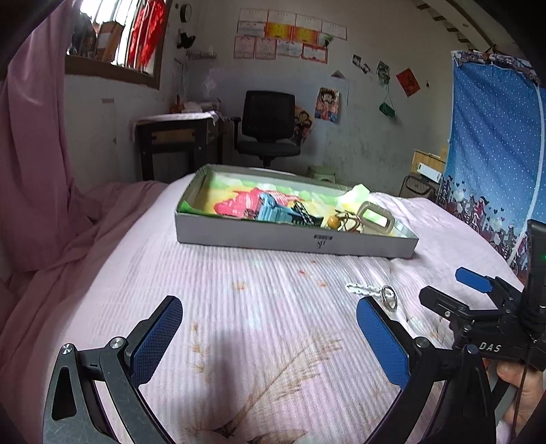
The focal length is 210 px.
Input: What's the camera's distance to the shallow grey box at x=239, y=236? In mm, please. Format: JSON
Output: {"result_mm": 224}
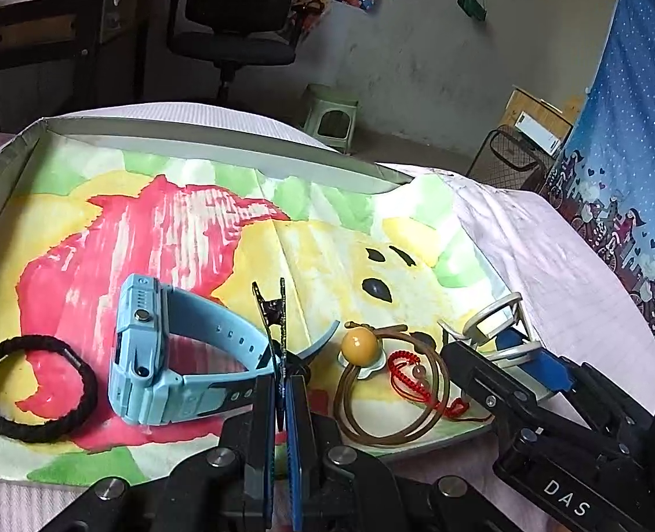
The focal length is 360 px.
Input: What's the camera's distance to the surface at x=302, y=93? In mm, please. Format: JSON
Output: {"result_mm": 1925}
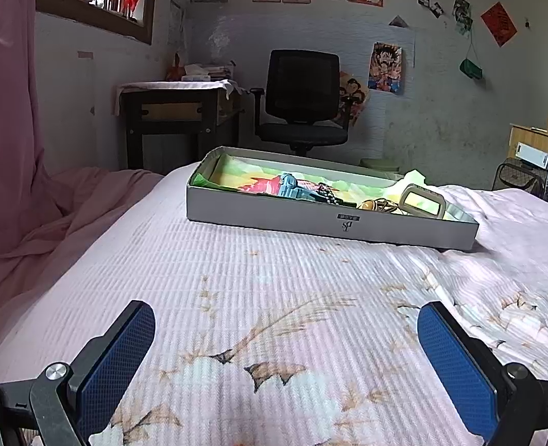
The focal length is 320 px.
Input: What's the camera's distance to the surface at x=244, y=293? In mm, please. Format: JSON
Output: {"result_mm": 209}
